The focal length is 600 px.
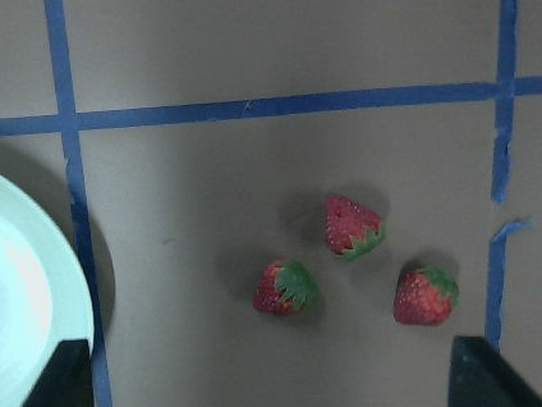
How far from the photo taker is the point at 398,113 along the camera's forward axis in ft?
1.09

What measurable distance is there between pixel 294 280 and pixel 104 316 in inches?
4.64

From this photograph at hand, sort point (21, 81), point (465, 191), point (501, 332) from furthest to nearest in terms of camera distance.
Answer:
point (501, 332) → point (465, 191) → point (21, 81)

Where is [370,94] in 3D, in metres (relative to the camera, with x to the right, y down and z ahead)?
(0.053, -0.059, 0.328)

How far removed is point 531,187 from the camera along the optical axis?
0.34m

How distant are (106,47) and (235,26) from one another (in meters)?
0.07

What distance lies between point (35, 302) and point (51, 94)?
0.392ft

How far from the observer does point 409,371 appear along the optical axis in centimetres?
37.0

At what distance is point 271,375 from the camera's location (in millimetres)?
366

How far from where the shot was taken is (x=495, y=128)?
0.34m

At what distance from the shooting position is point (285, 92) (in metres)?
0.33

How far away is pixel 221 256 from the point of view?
1.135ft

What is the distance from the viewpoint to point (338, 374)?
36.8 cm

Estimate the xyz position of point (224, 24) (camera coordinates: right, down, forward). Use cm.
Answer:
(-2.5, -9.4, 31.5)

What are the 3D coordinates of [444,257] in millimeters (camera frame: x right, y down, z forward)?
(100, 31, 354)

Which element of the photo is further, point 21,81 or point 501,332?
point 501,332

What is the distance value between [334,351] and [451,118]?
0.15 m

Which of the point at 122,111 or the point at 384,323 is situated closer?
the point at 122,111

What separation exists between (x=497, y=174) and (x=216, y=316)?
17.9cm

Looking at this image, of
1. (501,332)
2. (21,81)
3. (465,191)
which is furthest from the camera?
(501,332)

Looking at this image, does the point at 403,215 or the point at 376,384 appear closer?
the point at 403,215

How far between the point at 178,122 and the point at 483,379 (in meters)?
0.23

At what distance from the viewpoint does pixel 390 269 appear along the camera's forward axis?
13.93 inches
